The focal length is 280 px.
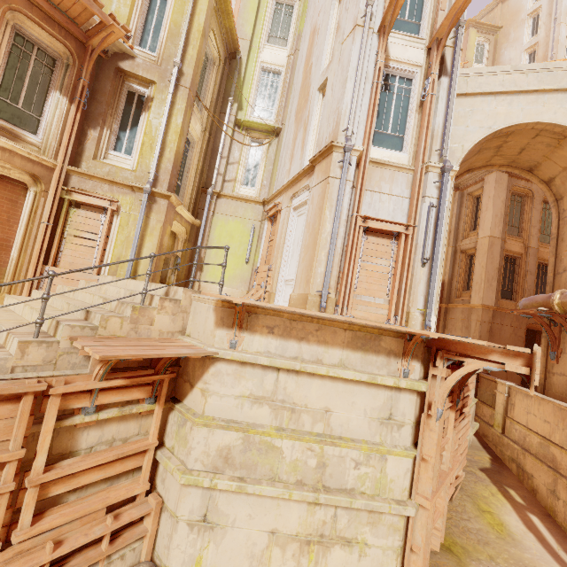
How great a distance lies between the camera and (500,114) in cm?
890

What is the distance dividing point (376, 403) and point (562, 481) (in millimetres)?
6812

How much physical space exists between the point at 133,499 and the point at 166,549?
106 cm

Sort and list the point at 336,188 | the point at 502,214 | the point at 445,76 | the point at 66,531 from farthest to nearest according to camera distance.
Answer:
the point at 502,214 > the point at 445,76 > the point at 336,188 > the point at 66,531

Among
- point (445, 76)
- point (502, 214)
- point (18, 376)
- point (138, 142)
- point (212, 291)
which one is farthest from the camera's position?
point (502, 214)

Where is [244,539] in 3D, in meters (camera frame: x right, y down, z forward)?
(-0.68, 4.51, 5.00)

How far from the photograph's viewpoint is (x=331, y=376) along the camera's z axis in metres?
5.41

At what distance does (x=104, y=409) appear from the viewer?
4781 mm

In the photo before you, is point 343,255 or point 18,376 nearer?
point 18,376

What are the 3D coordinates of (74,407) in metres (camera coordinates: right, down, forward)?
(-3.19, 1.91, 4.34)

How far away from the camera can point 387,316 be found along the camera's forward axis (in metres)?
7.75

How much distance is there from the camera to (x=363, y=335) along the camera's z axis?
5.51 m

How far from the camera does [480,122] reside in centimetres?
903

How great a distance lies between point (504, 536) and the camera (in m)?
6.96

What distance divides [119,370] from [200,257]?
8.03 metres

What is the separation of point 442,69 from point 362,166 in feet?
13.3

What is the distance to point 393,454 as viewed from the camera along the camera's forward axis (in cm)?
527

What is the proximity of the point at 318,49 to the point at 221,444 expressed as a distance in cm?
1391

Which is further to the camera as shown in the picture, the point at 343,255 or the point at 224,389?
the point at 343,255

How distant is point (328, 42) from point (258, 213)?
6.93 meters

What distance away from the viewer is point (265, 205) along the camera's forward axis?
12.7 meters

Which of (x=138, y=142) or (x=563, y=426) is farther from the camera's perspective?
(x=138, y=142)

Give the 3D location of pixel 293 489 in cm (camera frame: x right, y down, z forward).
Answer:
(18, 363, 500)
